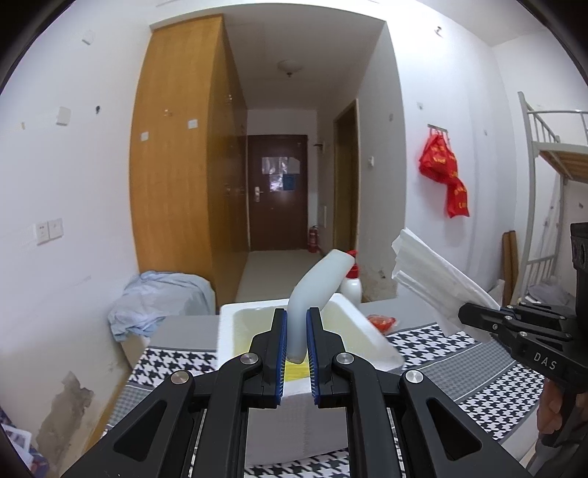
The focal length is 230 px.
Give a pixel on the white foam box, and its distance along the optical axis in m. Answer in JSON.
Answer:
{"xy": [374, 339], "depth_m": 0.226}

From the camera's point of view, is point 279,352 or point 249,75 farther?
point 249,75

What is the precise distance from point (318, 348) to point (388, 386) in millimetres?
31

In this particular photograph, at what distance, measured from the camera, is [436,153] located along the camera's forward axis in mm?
1167

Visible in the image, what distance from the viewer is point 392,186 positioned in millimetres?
1476

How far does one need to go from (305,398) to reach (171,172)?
146.5cm

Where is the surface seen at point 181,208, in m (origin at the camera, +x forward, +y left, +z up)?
(1.286, 0.724, 0.301)

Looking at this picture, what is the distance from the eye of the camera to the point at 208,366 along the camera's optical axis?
0.384 meters

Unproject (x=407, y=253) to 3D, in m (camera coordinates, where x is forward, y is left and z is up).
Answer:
(0.180, -0.097, 0.002)

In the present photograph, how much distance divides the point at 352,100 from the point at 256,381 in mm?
2599

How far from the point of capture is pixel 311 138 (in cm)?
357.3

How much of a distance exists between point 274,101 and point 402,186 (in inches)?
111.02

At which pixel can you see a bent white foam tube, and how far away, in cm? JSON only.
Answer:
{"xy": [317, 281], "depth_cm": 13.7}

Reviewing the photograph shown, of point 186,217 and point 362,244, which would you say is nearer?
point 186,217

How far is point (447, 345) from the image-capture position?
402 millimetres

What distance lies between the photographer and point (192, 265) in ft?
4.584

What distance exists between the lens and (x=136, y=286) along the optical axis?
47.44 inches

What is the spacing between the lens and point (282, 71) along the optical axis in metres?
2.038

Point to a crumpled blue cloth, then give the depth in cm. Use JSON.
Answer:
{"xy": [158, 298], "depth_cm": 110.6}

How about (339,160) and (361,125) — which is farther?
(339,160)
